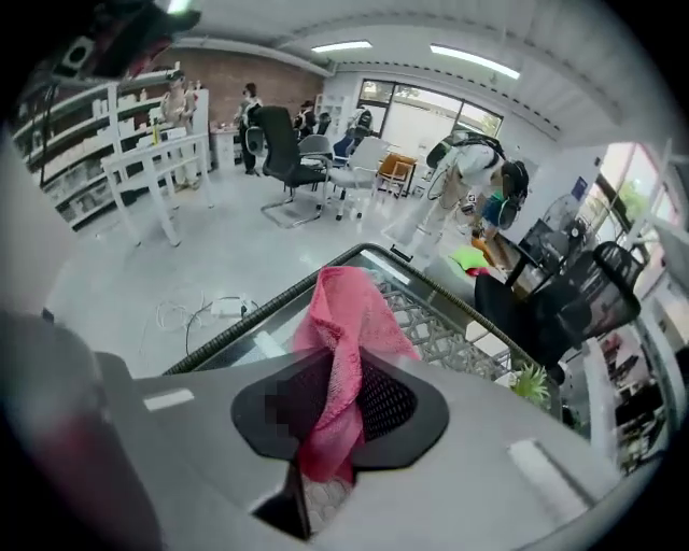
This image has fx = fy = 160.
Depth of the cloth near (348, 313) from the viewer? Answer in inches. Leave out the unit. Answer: 4.6
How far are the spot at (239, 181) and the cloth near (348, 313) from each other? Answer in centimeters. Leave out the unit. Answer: 296.3
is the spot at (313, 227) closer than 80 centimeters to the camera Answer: No.
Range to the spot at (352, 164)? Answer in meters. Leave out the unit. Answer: 1.673
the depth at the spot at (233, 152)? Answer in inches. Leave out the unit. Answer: 97.8
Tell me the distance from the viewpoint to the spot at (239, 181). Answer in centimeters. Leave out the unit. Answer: 210.7
